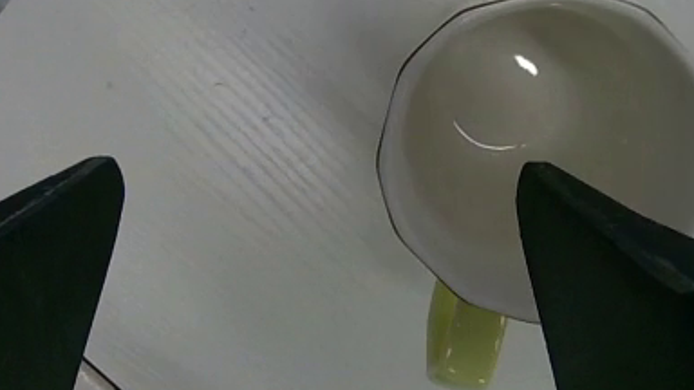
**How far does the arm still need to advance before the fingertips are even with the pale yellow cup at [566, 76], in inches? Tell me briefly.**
About 3.5 inches.

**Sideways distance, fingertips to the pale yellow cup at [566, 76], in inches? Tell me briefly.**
Something like 3.4 inches right.

